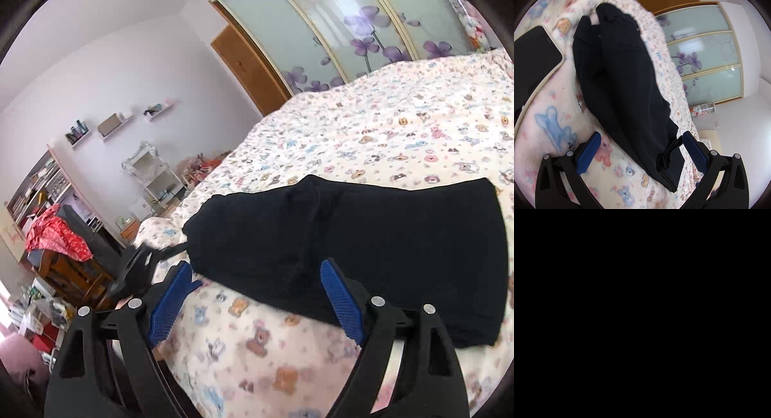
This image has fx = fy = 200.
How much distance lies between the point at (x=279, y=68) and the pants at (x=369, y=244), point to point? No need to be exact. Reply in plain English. As the crow flies, the point at (x=279, y=68) to the pants at (x=369, y=244) is 252 cm.
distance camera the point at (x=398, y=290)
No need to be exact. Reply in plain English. The camera is separated from the point at (x=398, y=290) by 16 cm.
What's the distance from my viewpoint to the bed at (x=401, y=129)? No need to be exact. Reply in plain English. Seen from the camera, the bed at (x=401, y=129) lies at a depth of 35 cm.
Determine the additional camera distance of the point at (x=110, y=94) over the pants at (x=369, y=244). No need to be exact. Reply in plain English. With the pants at (x=369, y=244) set to zero depth, the point at (x=110, y=94) sits at 150 cm.
